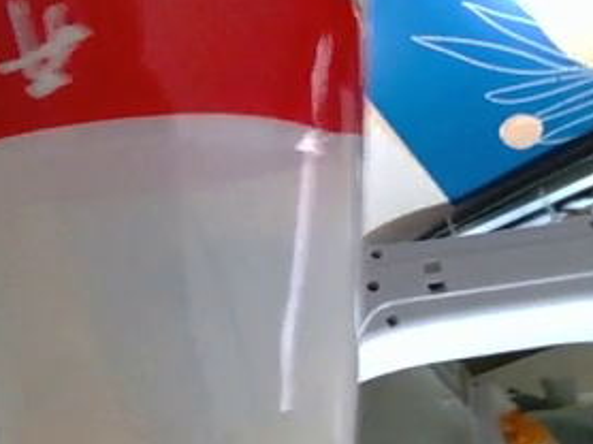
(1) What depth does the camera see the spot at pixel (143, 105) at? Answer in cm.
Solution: 6.6
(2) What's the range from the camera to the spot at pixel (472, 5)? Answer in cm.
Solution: 58.9
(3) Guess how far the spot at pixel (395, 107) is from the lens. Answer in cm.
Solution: 68.0
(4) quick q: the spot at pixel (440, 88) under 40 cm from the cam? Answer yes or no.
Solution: no
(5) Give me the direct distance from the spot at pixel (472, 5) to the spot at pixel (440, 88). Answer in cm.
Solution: 8.1
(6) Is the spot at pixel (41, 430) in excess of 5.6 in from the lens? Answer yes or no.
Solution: no
